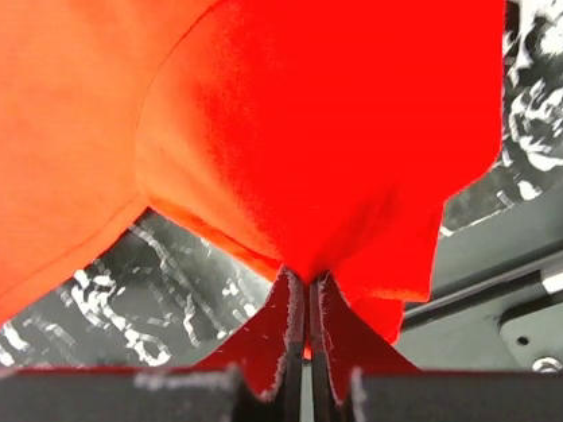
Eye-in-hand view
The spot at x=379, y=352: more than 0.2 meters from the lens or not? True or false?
false
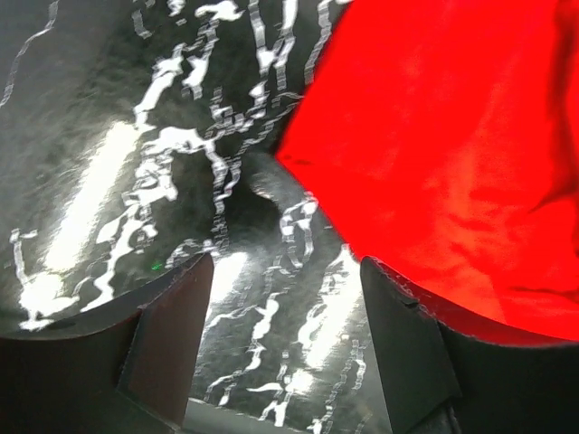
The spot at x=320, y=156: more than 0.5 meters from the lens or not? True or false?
false
